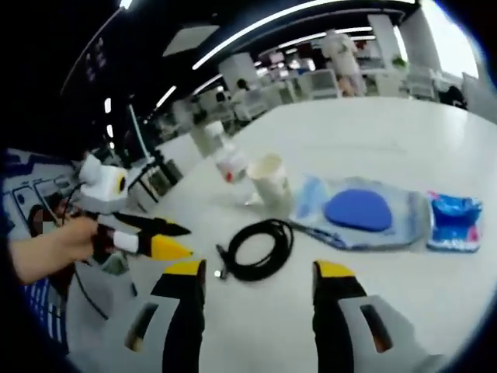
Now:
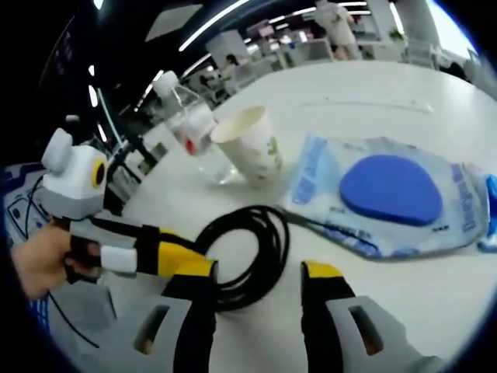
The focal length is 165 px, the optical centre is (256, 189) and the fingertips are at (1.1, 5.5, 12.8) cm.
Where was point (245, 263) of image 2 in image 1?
[264, 252]
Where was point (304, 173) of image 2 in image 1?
[303, 200]
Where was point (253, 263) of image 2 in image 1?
[270, 252]
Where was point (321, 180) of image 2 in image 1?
[314, 204]
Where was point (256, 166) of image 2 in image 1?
[274, 195]
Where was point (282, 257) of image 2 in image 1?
[288, 248]
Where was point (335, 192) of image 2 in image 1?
[322, 211]
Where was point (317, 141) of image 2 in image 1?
[313, 181]
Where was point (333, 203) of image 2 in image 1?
[320, 217]
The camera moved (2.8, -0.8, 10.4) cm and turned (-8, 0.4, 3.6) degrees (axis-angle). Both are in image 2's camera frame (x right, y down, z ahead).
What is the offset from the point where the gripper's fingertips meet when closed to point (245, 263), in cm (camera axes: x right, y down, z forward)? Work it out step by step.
Same point in image 1: (264, 252)
Lens distortion: small
Without the rotation = (264, 252) rotated by (8, -0.4, -3.6) degrees = (266, 226)
Parallax in y = 226 - 263 = -37 px
Pixels from centre = 226 - 189 = 37 px
Depth = (focal length · move down - pixels from centre · move ahead) / parallax = (165 · (-0.8) - 37 · 10.4) / (-37) = (-132 - 384.8) / (-37) = -516.8 / (-37) = 14.0 cm
Right of the camera ≈ -1.0 cm
Down from the camera ≈ 6.7 cm
Offset = (right, down, depth) - fingertips = (-1.0, 6.7, 14.0) - (1.1, 5.5, 12.8) = (-2.1, 1.2, 1.2) cm
Between the fingers? maybe
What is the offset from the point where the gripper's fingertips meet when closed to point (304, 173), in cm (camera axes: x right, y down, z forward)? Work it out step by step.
Same point in image 1: (303, 200)
Lens distortion: small
Without the rotation = (303, 200) rotated by (8, -0.4, -3.6) degrees = (302, 174)
Parallax in x = 302 - 304 = -2 px, too small to triangulate
Estimated depth ≈ 15.6 cm
Right of the camera ≈ 4.7 cm
Down from the camera ≈ -1.5 cm
Offset = (right, down, depth) - fingertips = (4.7, -1.5, 15.6) - (1.1, 5.5, 12.8) = (3.6, -7.0, 2.8) cm
Between the fingers? no
